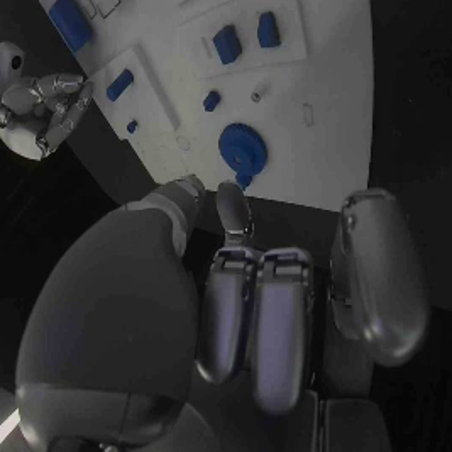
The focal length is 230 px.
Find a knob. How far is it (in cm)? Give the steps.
Pixel: (239, 144)
Edge pixels: (225, 163), (265, 141)
Span in the image = sqrt((265 - 225)**2 + (163 - 141)**2) = 46 px
Physical span ~ 5.4 cm
Distance from the camera = focal length * physical span / span in the image = 230 * 5.4 / 46 = 27.0 cm
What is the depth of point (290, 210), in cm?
31.0
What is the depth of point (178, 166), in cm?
38.0
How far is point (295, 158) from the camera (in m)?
0.242
